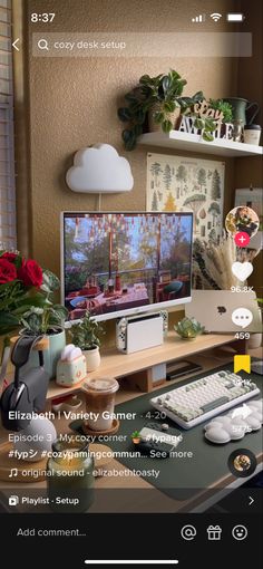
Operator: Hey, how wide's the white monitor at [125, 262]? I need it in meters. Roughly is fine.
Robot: 0.51
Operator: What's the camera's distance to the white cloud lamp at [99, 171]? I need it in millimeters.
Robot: 2144
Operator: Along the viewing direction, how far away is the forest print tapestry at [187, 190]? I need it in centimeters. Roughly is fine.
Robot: 213
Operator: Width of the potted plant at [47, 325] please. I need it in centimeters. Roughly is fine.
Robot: 15
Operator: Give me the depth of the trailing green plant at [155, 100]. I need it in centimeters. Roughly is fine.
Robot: 221
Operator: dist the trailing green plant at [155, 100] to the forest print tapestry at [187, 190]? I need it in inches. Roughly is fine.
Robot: 15
